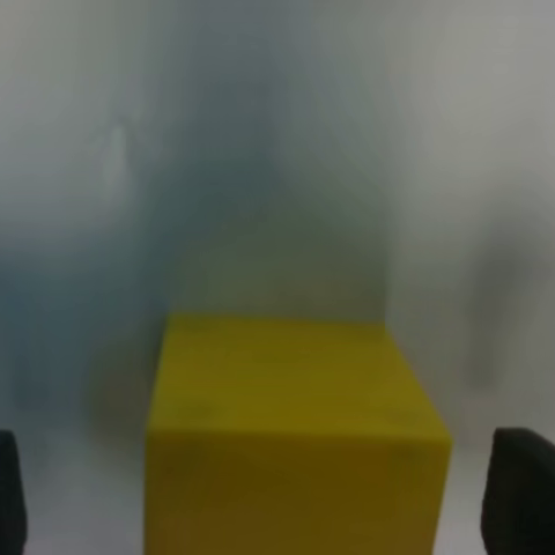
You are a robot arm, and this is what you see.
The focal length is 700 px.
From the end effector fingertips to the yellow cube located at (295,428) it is 2.6 centimeters.
